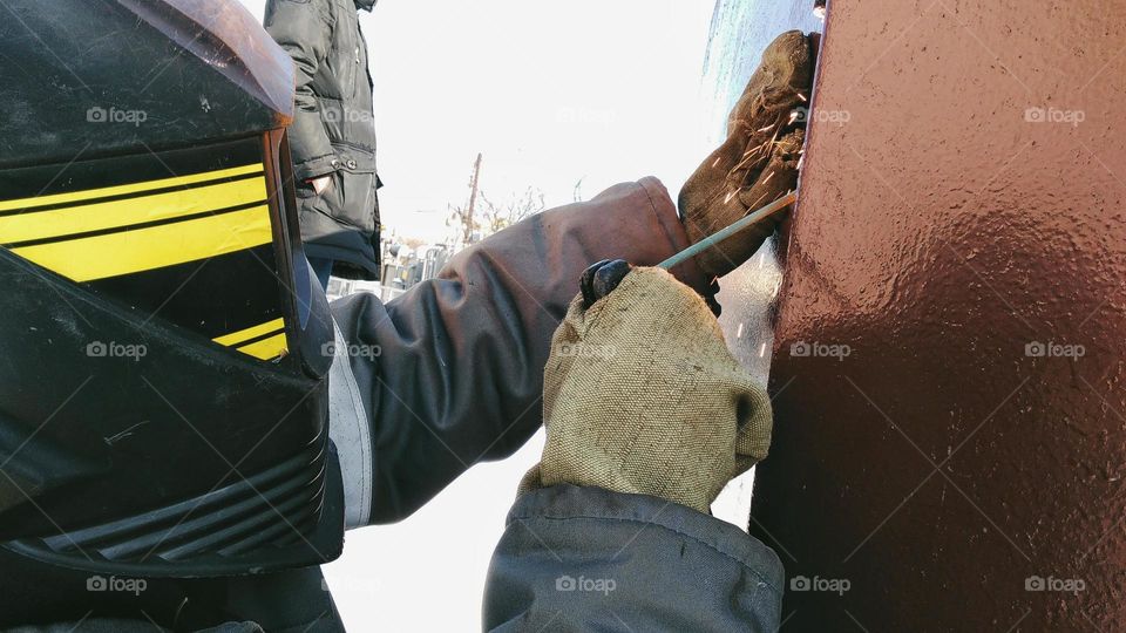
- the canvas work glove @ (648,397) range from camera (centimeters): 65.7
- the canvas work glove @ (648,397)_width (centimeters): 14.1
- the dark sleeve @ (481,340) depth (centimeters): 87.1
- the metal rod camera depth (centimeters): 79.6
